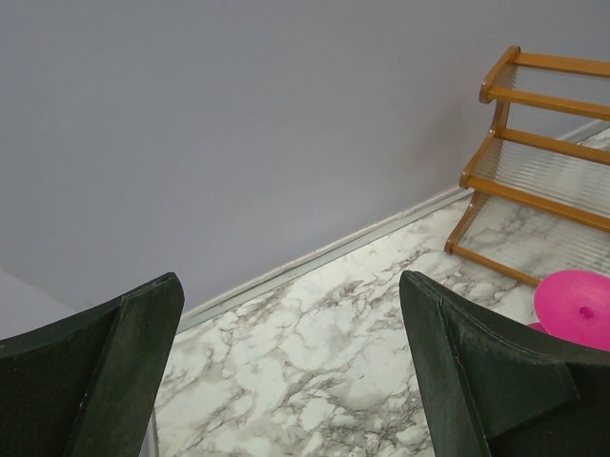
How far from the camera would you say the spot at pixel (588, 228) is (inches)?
25.9
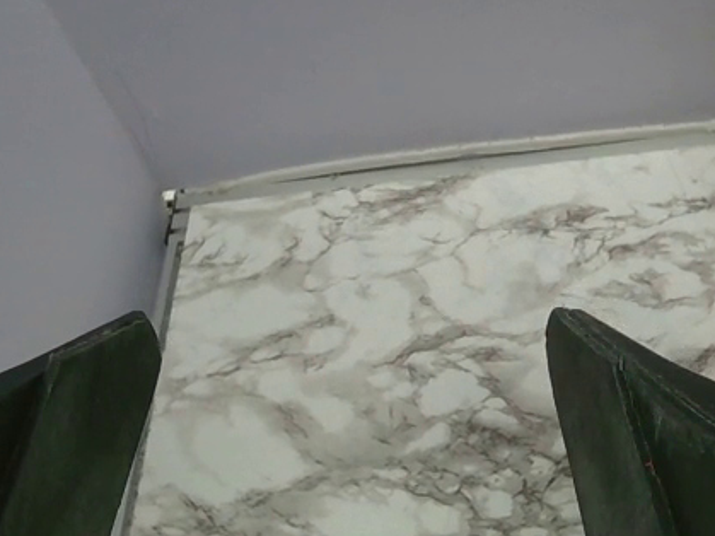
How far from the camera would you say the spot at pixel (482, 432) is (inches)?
21.3
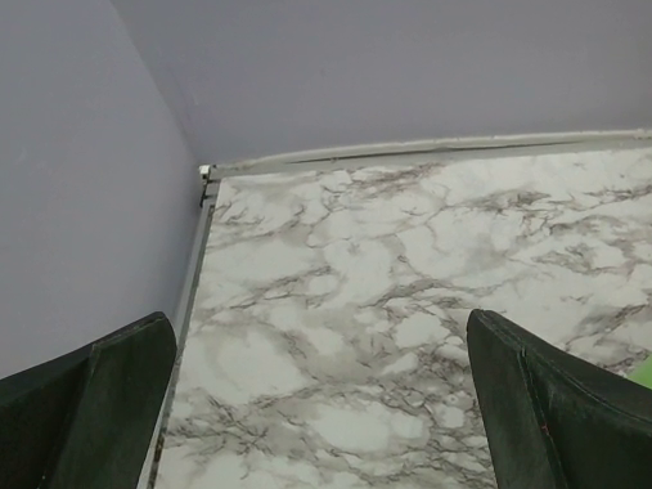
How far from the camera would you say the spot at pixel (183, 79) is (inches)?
25.6
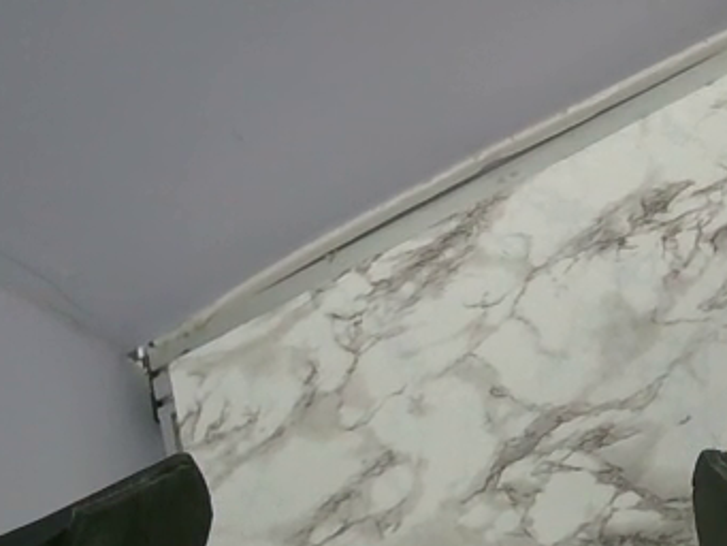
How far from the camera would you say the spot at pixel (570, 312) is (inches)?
22.6
